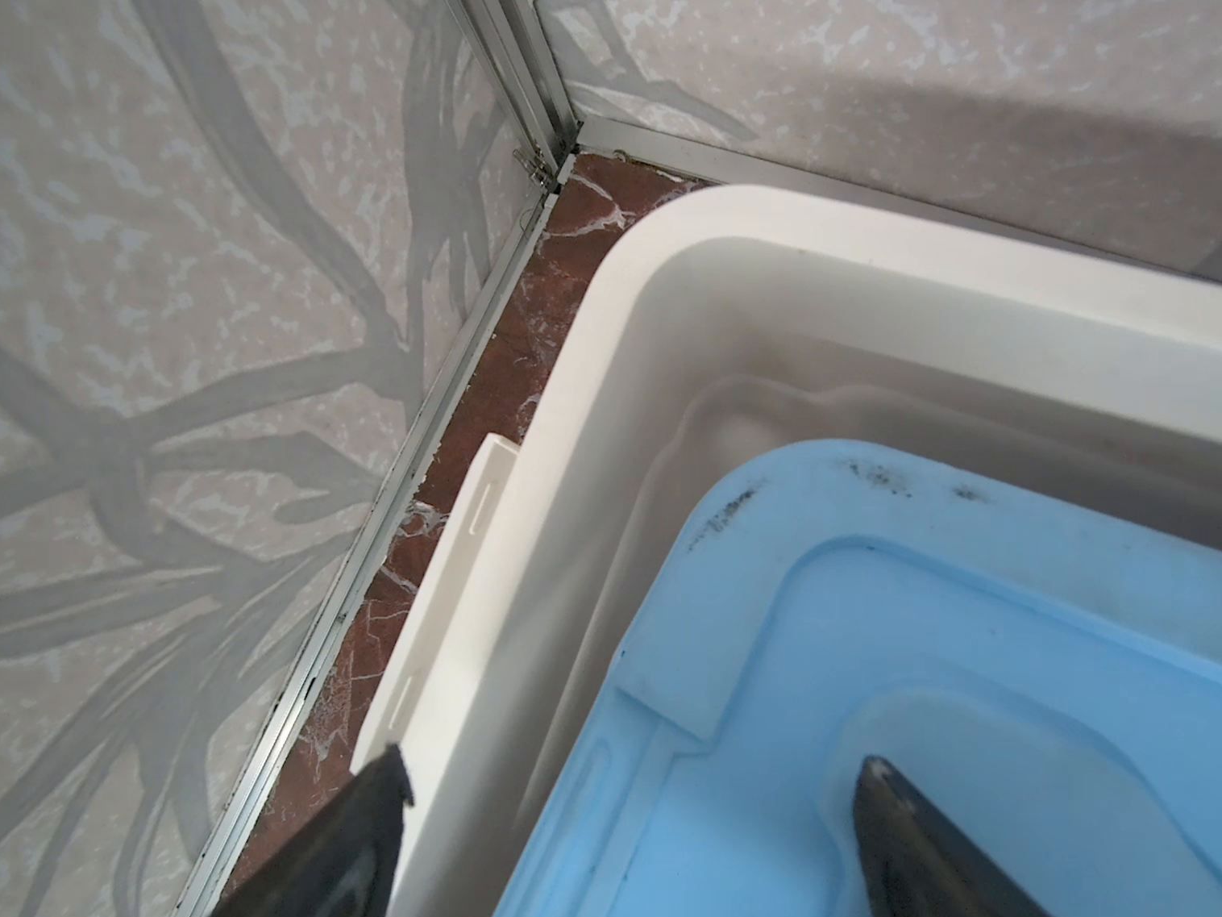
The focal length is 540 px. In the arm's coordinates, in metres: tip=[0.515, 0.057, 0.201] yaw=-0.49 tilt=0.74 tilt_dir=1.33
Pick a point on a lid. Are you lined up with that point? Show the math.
Lid: pixel (945, 669)
Going straight down, the gripper lands at: (636, 776)
Error right in the picture: about 0.059 m
Error up in the picture: about 0.020 m
Picture right, in the arm's axes = (cos(yaw), sin(yaw)) = (cos(-0.49), sin(-0.49)) = (0.882, -0.471)
Picture up, in the arm's axes = (-sin(yaw), cos(yaw)) = (0.471, 0.882)
Move = error right * picture right + error up * picture up = 0.059 * (0.882, -0.471) + 0.020 * (0.471, 0.882) = (0.061, -0.010) m
Goal = tip + move = (0.515, 0.057) + (0.061, -0.010) = (0.576, 0.047) m
Length of the move = sqrt(0.061^2 + (-0.010)^2) = 0.062 m
Lined up (within 0.02 m)? 0.062 >= 0.02, so no
